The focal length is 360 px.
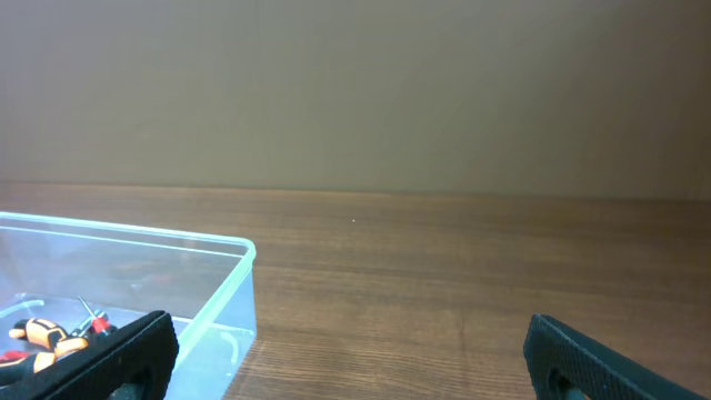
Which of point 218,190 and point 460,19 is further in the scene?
point 218,190

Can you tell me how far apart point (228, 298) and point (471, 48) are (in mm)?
487

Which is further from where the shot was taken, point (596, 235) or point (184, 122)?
point (184, 122)

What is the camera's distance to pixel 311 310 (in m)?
0.374

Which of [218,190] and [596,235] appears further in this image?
[218,190]

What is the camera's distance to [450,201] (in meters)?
0.602

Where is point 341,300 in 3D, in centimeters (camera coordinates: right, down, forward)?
(-1.1, 10.9, 38.8)

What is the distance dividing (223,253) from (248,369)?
0.102 m

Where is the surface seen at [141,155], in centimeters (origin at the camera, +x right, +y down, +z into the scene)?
(-39.4, -8.2, 66.9)

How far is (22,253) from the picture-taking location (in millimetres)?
376

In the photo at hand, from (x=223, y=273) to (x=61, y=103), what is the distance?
56.2 centimetres

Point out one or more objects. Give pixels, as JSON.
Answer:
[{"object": "container", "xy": [212, 290]}]

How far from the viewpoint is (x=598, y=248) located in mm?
472

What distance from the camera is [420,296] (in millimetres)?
392

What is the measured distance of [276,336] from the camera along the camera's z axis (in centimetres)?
34.3

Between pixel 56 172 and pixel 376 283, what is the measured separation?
0.698 metres

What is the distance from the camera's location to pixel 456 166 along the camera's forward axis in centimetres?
61.4

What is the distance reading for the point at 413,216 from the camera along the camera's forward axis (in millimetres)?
559
